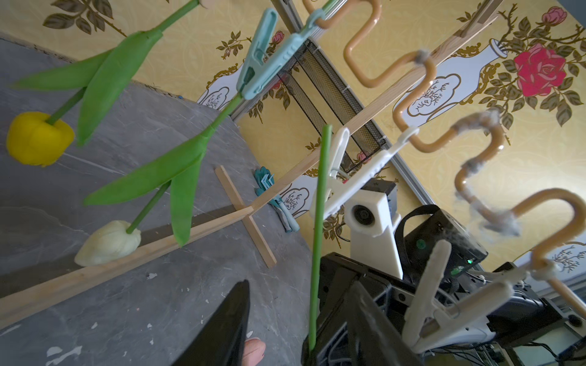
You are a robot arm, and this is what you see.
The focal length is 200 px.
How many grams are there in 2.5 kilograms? There are 2,500 grams in 2.5 kilograms.
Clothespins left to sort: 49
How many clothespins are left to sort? 49 clothespins
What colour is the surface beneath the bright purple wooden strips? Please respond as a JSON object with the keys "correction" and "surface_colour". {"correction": "The wooden strips are light tan, not bright purple.", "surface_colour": "grey"}
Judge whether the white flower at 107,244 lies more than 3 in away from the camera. yep
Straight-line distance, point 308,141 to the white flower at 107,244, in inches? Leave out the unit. 26.3
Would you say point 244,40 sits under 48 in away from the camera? yep
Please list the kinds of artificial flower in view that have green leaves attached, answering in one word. Tulips
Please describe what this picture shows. The picture shows dark gripper fingers near artificial yellow and white tulips, plastic clothespins, a wavy peach-coloured rod and pale wooden strips, with a grey surface and yellow floral-patterned material behind them.
